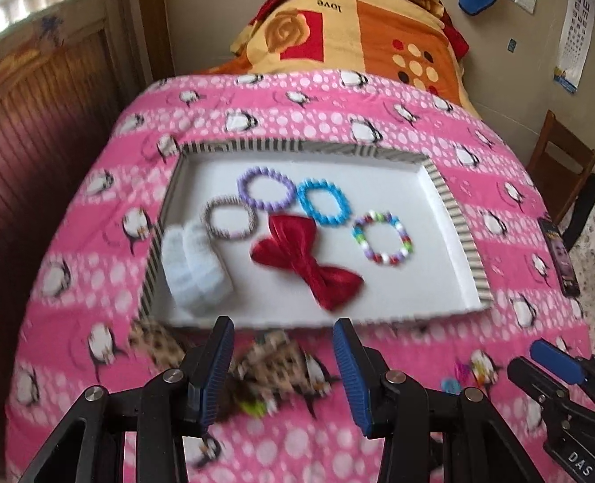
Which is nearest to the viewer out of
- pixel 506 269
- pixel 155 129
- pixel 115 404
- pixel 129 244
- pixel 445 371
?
pixel 115 404

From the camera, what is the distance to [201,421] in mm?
59

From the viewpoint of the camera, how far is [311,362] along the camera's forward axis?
215 millimetres

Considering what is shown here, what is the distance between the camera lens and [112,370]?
0.18m

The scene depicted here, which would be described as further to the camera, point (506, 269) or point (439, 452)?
point (506, 269)

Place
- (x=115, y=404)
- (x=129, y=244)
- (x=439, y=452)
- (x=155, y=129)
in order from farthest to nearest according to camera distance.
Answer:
(x=155, y=129) → (x=129, y=244) → (x=439, y=452) → (x=115, y=404)

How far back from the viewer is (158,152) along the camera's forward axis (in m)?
0.34

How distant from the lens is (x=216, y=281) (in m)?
0.20

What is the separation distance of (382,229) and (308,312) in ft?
0.44

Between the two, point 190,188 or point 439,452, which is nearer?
point 439,452

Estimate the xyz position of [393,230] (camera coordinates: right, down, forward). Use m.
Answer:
(0.111, -0.013, 0.303)

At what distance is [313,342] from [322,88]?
42.2 cm

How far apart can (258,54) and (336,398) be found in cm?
62.6

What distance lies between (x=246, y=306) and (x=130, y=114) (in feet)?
1.34

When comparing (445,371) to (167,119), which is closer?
(445,371)

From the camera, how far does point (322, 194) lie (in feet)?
1.05

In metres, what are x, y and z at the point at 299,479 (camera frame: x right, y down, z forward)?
(0.005, 0.186, 0.155)

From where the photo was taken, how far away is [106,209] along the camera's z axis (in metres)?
0.27

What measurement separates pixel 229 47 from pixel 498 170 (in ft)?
2.43

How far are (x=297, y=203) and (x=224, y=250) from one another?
0.323 feet

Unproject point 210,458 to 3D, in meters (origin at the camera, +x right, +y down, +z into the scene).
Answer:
(-0.066, 0.170, 0.157)

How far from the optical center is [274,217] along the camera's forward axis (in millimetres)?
262

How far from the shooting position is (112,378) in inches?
7.05
